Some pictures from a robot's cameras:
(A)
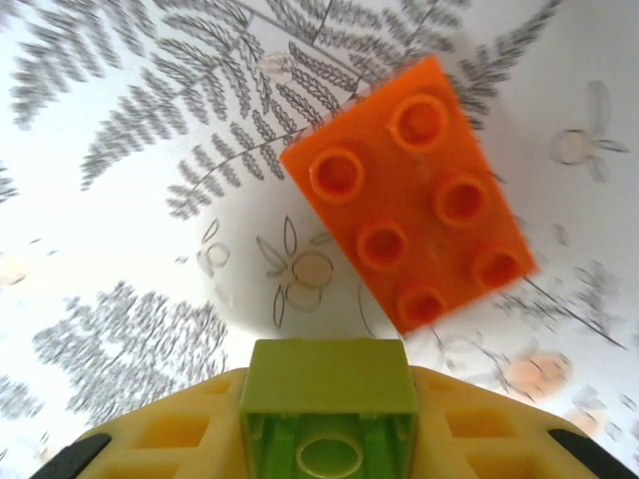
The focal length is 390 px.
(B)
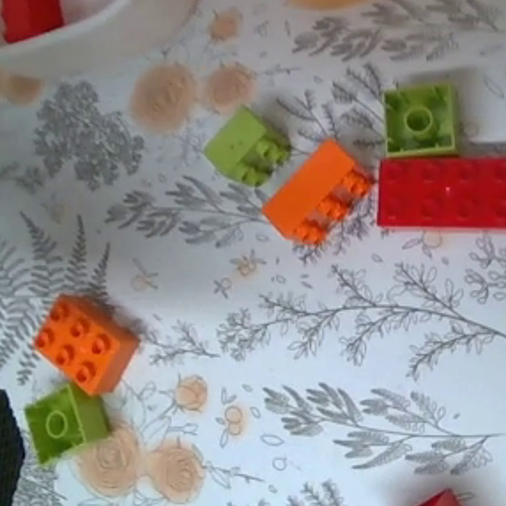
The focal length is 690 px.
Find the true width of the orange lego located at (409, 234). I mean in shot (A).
3.1 centimeters
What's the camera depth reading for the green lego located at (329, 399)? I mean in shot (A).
7.2 centimeters
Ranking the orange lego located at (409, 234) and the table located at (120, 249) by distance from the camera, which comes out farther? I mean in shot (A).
the table
